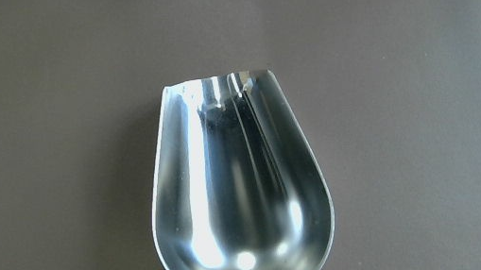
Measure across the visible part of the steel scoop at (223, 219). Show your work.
Physical size ~ 10.3 cm
Edge pixels: (153, 219), (333, 219)
Size in pixels = 333 - 153 = 180 px
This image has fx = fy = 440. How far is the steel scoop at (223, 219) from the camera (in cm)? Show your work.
Depth = focal length * physical size / size in pixels = 440 * 10.3 / 180 = 25.2 cm
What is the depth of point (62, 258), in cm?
28.3
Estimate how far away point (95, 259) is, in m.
0.281
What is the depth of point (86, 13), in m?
0.318
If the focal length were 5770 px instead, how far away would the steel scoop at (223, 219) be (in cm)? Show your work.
Depth = focal length * physical size / size in pixels = 5770 * 10.3 / 180 = 330.2 cm
